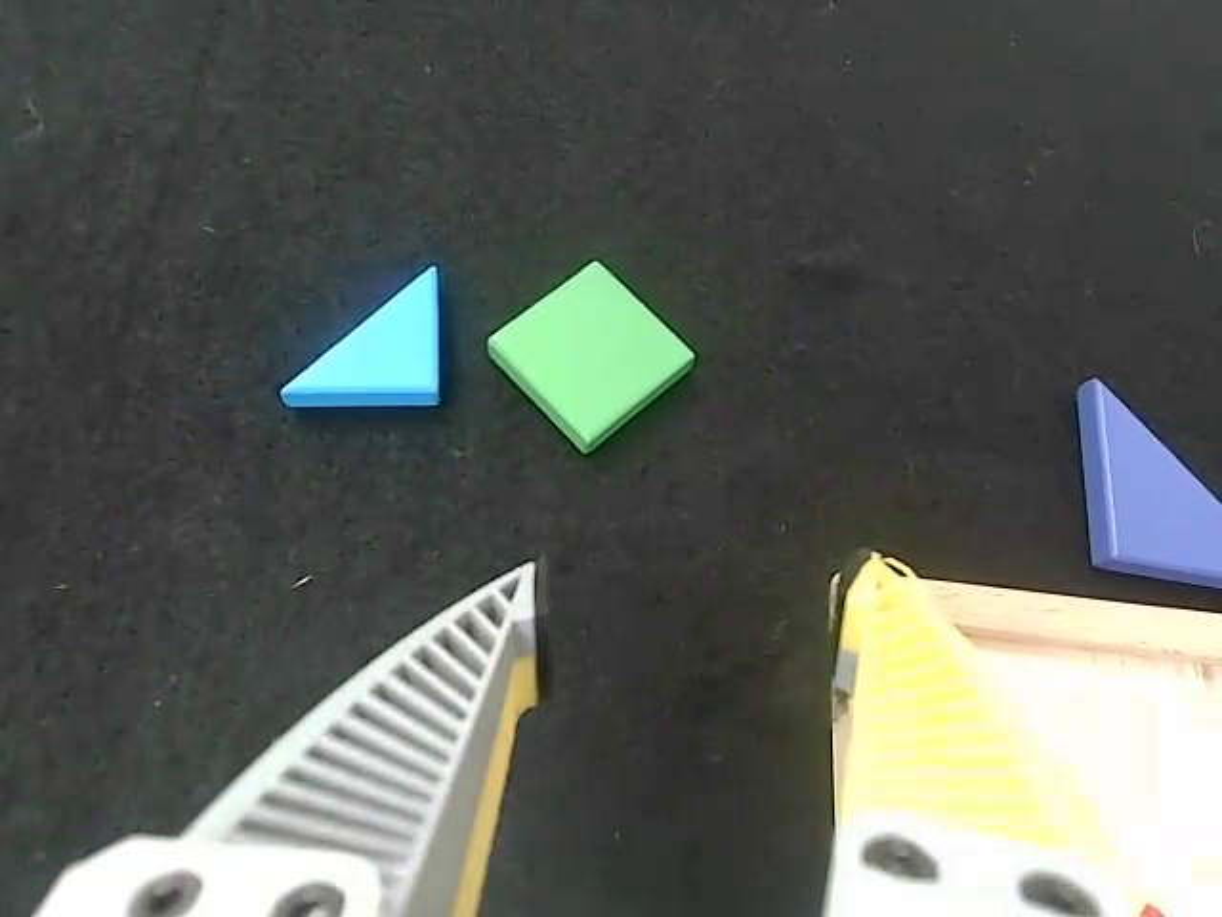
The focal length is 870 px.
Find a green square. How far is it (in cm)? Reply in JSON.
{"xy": [590, 356], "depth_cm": 19.9}
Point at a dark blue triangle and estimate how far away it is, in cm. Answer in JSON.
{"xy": [1150, 495], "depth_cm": 20.2}
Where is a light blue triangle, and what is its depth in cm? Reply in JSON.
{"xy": [375, 360], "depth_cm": 19.4}
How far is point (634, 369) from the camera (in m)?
0.20
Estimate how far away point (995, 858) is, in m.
0.07
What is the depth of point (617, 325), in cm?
20.2
